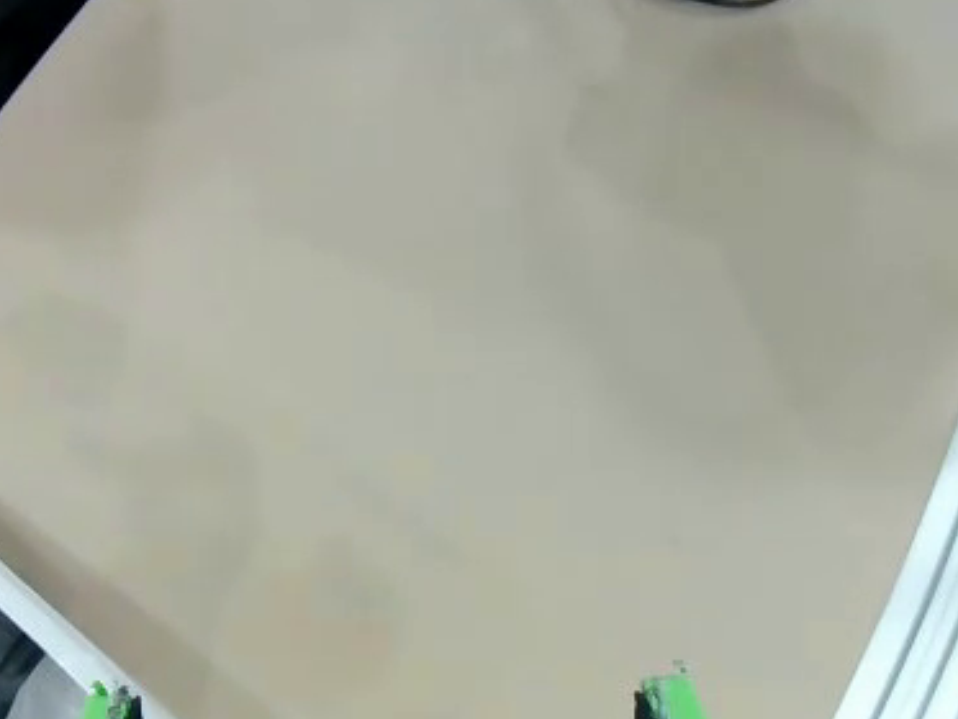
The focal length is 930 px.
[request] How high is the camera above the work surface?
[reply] 44.2 cm
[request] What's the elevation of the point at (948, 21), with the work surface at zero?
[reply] 0.0 cm
